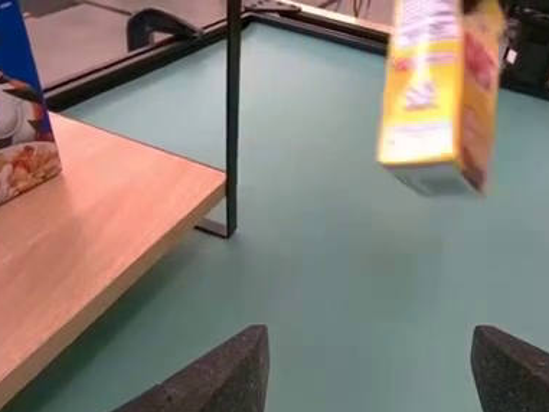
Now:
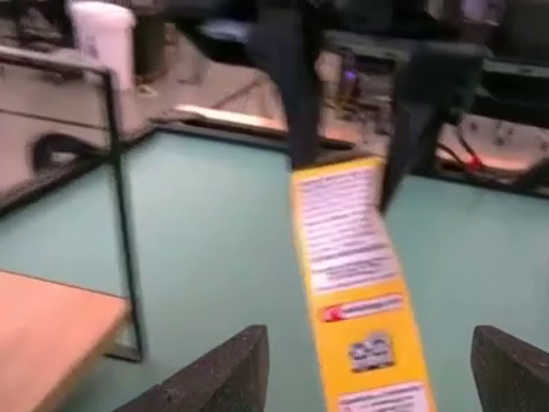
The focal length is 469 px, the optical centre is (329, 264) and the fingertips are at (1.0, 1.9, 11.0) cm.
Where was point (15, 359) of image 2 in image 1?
[117, 212]
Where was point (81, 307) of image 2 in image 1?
[179, 174]
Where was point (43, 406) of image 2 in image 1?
[138, 265]
